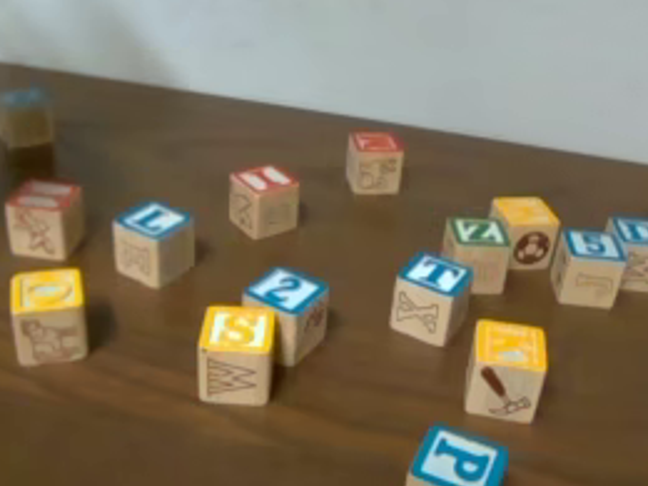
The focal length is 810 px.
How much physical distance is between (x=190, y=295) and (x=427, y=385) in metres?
0.130

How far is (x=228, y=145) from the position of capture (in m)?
0.568

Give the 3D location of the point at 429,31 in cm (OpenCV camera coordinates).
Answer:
(7.7, -15.3, 58.4)

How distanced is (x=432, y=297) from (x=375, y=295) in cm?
5.1

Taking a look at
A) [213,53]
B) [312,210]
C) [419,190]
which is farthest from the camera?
[213,53]

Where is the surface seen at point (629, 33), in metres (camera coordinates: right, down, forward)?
(0.211, -0.144, 0.553)

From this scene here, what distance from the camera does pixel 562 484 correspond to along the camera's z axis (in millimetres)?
324

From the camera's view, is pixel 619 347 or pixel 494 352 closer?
pixel 494 352

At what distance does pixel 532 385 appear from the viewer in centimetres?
33.8

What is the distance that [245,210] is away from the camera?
463mm

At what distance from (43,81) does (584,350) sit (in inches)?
18.23

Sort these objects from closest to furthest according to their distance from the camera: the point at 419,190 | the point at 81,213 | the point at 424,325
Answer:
1. the point at 424,325
2. the point at 81,213
3. the point at 419,190

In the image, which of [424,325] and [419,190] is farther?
[419,190]

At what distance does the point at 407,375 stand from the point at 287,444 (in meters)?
0.072

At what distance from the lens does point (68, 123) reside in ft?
1.896

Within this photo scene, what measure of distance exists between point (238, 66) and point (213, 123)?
61 mm

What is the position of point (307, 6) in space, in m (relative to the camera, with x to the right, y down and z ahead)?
(-0.011, -0.173, 0.595)

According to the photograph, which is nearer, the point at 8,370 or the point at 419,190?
the point at 8,370

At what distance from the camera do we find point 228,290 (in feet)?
1.382

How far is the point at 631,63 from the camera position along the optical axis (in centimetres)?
56.3

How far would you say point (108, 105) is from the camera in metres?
0.614

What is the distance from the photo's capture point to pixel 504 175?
0.558 meters

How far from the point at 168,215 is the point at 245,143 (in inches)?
6.37
